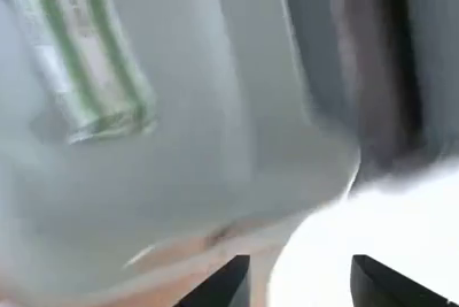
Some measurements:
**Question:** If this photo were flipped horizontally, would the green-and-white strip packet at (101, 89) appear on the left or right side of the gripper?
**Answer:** right

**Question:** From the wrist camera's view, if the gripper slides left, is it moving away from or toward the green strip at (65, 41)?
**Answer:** toward

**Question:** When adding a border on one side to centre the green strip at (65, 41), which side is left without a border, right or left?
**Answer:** right

